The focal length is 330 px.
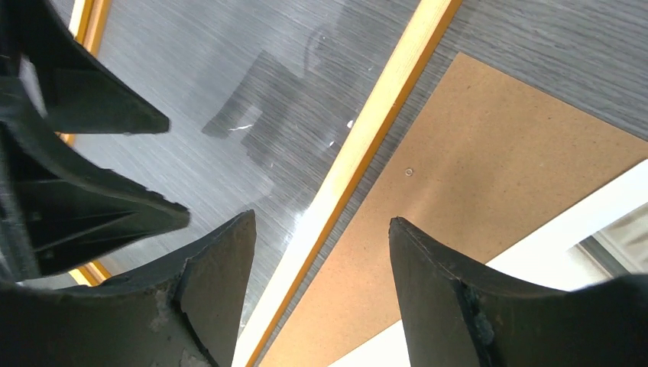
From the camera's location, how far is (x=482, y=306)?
0.061m

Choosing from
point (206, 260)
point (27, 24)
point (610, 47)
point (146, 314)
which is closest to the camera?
point (146, 314)

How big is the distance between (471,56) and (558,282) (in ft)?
0.441

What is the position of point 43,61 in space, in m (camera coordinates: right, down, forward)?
(-0.170, -0.074, 0.197)

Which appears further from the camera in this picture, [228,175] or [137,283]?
[228,175]

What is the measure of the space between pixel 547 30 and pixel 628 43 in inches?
1.38

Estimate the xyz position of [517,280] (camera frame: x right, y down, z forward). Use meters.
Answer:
(0.045, 0.023, 0.077)

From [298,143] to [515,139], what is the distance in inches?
5.51

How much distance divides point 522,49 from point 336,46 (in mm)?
112

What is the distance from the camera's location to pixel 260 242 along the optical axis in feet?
0.876

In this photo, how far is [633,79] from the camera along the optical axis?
159mm

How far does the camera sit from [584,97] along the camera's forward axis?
0.553ft

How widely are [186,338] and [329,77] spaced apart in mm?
190

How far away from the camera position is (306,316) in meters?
0.248

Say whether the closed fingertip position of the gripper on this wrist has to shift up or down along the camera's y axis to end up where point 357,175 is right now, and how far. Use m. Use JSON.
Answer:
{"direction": "up", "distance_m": 0.023}

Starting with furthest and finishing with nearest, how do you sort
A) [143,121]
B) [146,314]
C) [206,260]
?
[143,121] → [206,260] → [146,314]

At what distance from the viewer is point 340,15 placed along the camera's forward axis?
223 mm

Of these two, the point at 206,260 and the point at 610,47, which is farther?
the point at 610,47

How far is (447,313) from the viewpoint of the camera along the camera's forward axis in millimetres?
78

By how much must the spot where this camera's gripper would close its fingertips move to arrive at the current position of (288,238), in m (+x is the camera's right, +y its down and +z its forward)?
(-0.026, 0.024, 0.104)

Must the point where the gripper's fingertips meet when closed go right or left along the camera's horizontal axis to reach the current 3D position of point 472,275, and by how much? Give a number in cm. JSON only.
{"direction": "right", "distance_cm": 3.9}

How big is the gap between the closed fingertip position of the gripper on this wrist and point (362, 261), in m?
0.088

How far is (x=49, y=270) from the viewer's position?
0.536 ft

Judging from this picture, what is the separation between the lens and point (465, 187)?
0.194 meters

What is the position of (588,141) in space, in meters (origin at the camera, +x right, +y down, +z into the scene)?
(0.134, -0.022, 0.167)

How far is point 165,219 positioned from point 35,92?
0.119m

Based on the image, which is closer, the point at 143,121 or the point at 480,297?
the point at 480,297
